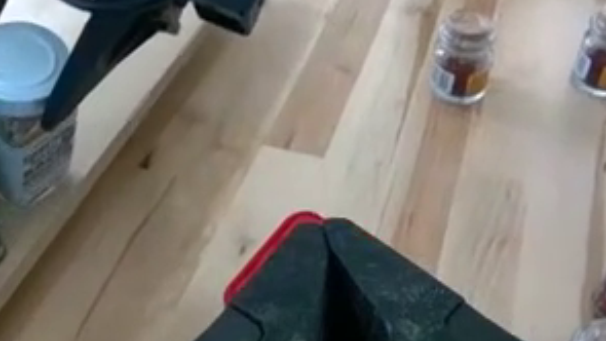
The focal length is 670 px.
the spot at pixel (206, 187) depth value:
17.3 inches.
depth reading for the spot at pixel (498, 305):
14.9 inches.
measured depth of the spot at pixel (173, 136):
18.6 inches.
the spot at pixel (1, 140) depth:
11.9 inches.
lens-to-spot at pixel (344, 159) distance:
18.0 inches.
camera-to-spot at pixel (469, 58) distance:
18.5 inches.
